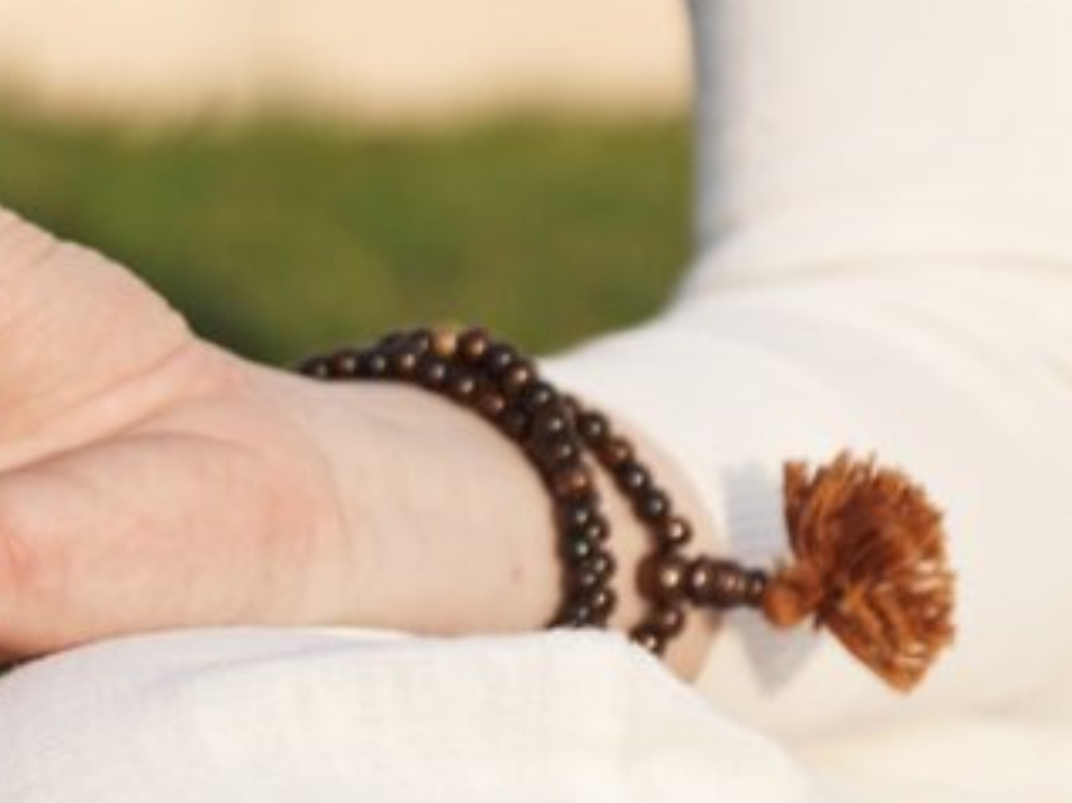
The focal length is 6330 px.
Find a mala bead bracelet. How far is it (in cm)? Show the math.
Position in the image: (827, 517)
Opposite edges: (321, 355), (948, 632)
Size in pixels = sqrt((948 - 321)^2 + (632 - 355)^2) = 685 px
Real size ≈ 10.2 cm
Distance = focal length * real size / size in pixels = 6330 * 10.2 / 685 = 94.3 cm
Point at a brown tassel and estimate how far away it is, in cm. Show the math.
Position in the image: (864, 568)
Opposite edges: (820, 470), (918, 679)
Size in pixels = sqrt((918 - 820)^2 + (679 - 470)^2) = 231 px
Real size ≈ 3.4 cm
Distance = focal length * real size / size in pixels = 6330 * 3.4 / 231 = 93.2 cm
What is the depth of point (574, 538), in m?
0.948
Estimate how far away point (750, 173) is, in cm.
104.9
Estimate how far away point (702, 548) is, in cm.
97.3
